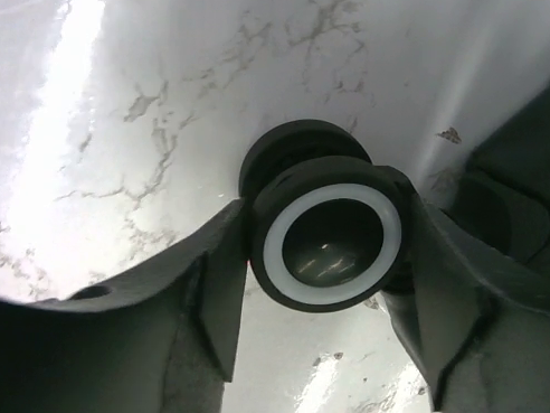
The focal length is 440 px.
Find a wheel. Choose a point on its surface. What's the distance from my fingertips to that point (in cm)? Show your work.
Where the fingertips would meet: at (331, 209), depth ~ 14.9 cm
Wheel: at (293, 142), depth ~ 16.1 cm
Forward = object depth - fingertip depth = 16.1 - 14.9 = 1.2 cm
Right of the fingertips ~ -1.4 cm
Down from the fingertips ~ -2.3 cm
Straight-line distance = sqrt(forward**2 + right**2 + down**2) = sqrt(1.2**2 + (-1.4)**2 + (-2.3)**2) = 2.9 cm
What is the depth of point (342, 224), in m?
0.138
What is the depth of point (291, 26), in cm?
16.1
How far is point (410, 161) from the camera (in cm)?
20.0
